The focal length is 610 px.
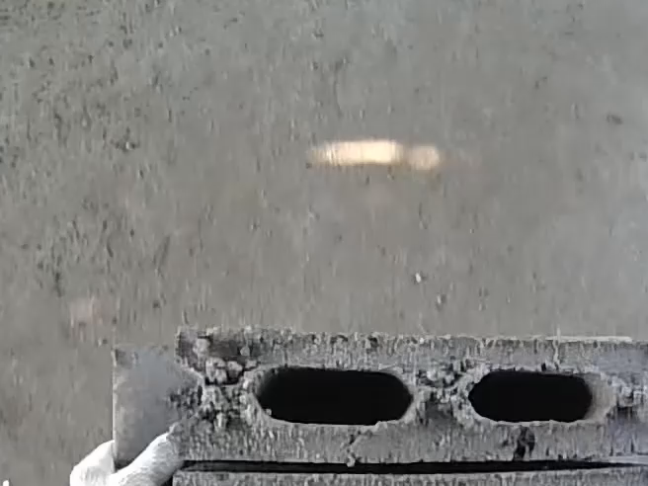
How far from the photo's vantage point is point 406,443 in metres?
0.311

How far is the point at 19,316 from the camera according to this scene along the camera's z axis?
134.4 cm

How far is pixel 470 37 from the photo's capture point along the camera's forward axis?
1.609 meters

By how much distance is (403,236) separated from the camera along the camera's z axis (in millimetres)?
1405

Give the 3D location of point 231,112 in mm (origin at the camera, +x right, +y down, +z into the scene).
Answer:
(-231, -340, 1519)

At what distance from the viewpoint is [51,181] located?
147.2 cm

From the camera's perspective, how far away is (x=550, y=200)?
1.454 m

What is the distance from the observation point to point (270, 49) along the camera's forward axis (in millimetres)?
1588

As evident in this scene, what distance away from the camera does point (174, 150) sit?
1.490 m

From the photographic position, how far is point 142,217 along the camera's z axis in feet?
4.737
